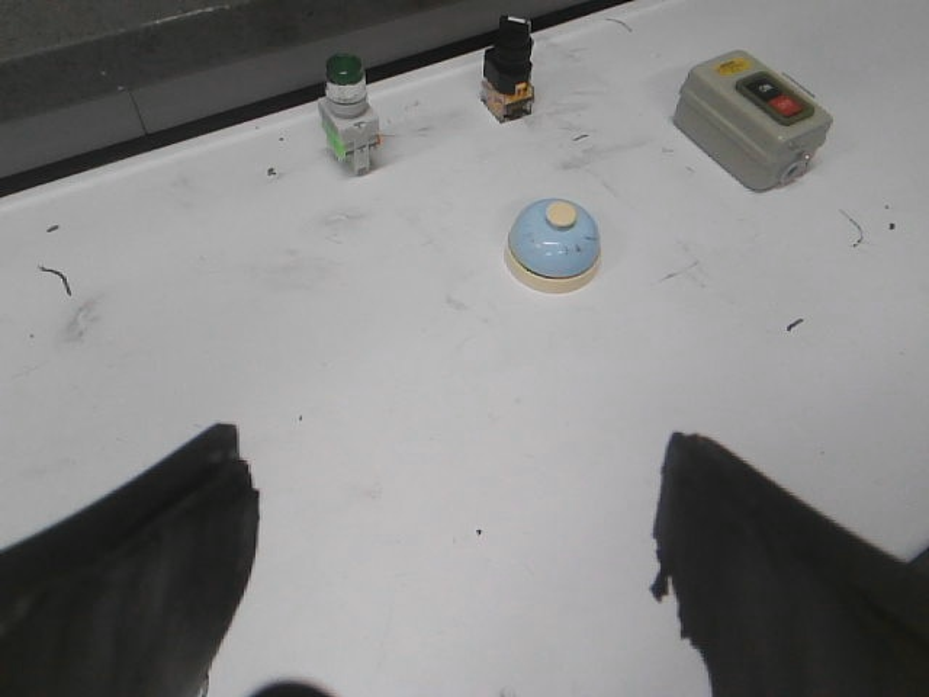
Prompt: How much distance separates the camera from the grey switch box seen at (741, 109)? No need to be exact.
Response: 50 centimetres

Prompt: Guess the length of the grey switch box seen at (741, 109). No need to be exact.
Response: 11 centimetres

